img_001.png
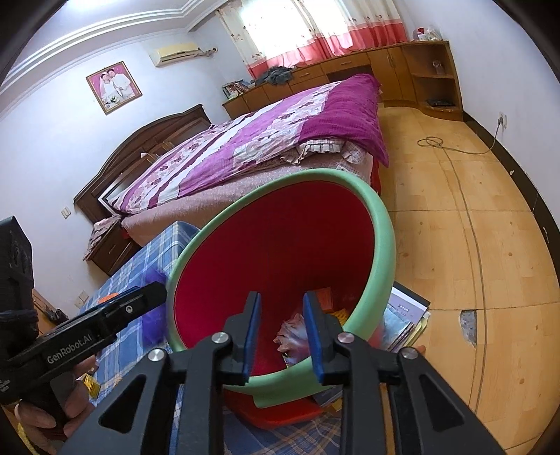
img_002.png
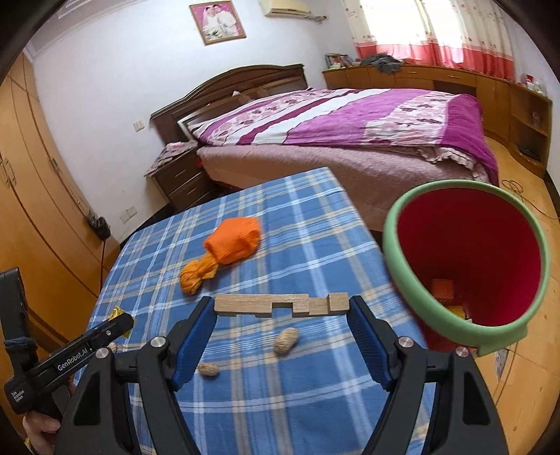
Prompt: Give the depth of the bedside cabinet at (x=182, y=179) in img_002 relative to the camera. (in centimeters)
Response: 160.4 cm

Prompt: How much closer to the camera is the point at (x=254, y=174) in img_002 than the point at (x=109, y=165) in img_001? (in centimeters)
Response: 36.3 cm

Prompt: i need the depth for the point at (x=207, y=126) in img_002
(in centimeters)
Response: 164.7 cm

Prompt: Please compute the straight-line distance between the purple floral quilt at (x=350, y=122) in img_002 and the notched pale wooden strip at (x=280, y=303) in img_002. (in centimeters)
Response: 83.9 cm

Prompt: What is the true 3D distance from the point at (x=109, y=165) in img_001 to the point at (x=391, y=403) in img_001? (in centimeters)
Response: 247.3 cm

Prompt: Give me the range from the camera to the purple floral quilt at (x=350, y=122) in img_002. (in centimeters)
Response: 72.3 cm

